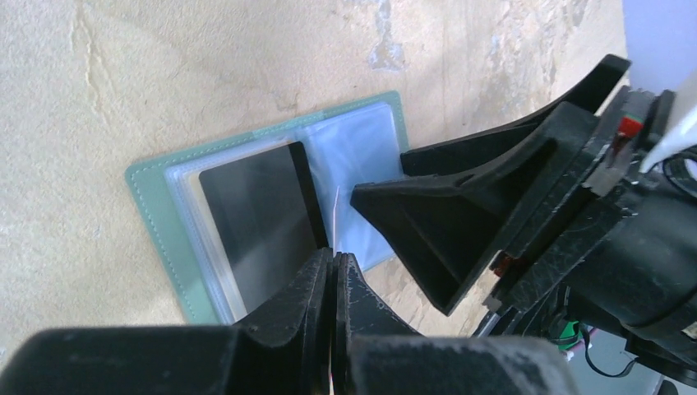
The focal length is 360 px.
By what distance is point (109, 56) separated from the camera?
0.142 m

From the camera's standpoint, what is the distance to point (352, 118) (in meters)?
0.209

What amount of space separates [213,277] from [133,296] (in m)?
0.034

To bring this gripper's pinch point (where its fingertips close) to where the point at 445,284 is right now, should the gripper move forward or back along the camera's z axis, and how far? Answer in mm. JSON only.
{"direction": "forward", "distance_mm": 22}

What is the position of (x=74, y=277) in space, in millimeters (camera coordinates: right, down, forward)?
(-115, 32, 145)

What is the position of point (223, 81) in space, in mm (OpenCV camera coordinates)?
(-62, -56, 168)

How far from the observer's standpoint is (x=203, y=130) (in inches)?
6.52

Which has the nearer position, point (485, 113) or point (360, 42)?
point (360, 42)

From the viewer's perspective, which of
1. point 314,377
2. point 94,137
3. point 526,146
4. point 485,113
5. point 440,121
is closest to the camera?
point 314,377

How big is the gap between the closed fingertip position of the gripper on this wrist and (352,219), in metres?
0.071

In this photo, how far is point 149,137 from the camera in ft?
0.503

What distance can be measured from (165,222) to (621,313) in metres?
0.194

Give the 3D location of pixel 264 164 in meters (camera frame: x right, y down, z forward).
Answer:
(-0.045, -0.017, 0.181)

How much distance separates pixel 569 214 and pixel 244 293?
151 mm

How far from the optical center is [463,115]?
0.895 ft

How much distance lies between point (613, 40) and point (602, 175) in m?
0.422

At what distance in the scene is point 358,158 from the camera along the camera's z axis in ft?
0.705

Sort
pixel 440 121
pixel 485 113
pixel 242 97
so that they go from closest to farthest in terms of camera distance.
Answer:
pixel 242 97 < pixel 440 121 < pixel 485 113

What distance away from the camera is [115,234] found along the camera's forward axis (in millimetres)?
151

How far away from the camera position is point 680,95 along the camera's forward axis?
0.121 meters

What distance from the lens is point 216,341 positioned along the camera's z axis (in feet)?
0.106

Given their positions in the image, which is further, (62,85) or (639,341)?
(639,341)

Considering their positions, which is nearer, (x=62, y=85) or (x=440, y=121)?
(x=62, y=85)

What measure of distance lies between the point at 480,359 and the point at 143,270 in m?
0.167

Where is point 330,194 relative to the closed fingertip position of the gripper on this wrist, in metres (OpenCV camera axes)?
(-0.006, -0.027, 0.058)

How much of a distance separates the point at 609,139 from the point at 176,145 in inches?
6.50

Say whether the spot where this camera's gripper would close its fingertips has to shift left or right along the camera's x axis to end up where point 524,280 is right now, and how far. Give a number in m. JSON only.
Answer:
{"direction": "right", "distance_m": 0.075}
